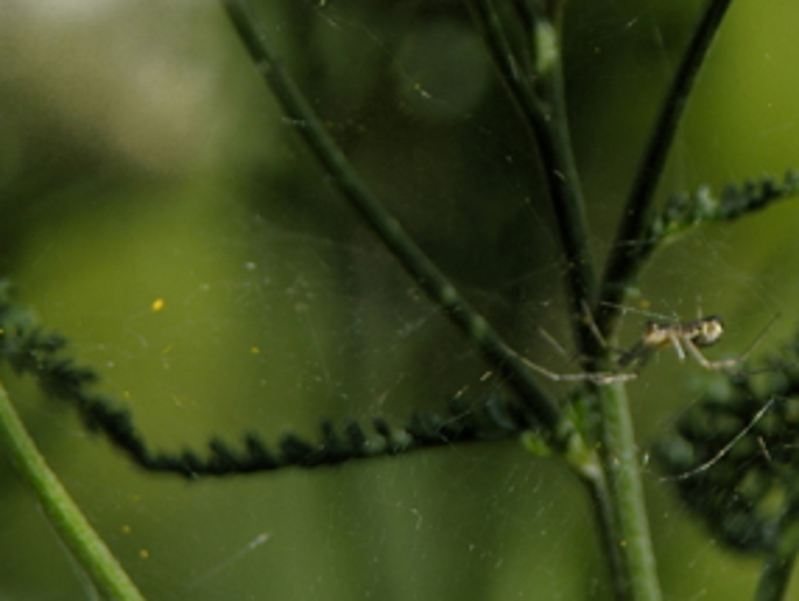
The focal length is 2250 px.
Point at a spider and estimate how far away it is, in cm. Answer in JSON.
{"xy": [652, 345], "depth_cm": 14.9}
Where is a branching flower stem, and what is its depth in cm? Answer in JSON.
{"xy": [333, 157], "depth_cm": 15.3}
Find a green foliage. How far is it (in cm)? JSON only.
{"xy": [219, 451], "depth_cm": 14.1}
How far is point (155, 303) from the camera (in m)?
0.161
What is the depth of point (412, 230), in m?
0.163
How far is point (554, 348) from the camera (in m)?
0.150
